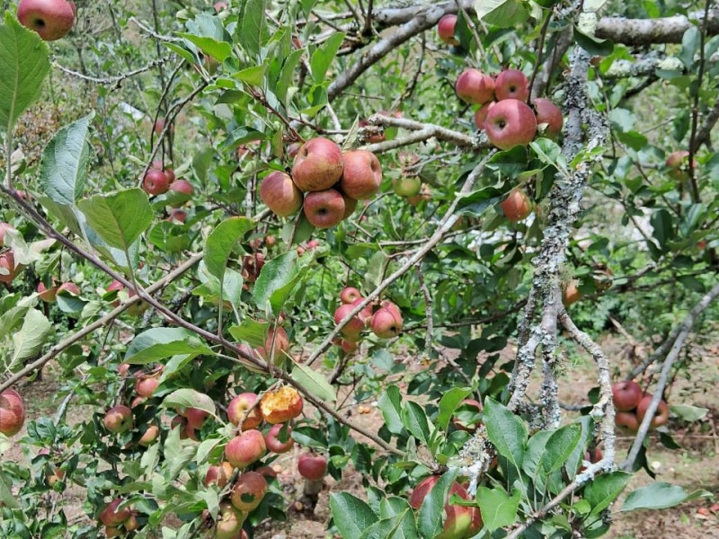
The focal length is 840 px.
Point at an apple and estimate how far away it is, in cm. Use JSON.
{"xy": [317, 165], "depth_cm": 91.9}
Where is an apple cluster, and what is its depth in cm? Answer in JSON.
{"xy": [323, 183], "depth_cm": 93.6}
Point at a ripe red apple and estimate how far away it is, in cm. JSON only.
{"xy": [510, 124], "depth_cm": 107.3}
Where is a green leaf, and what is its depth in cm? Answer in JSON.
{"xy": [66, 163], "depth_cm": 75.4}
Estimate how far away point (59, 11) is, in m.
1.092
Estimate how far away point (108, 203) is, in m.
0.716
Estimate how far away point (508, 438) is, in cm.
83.9
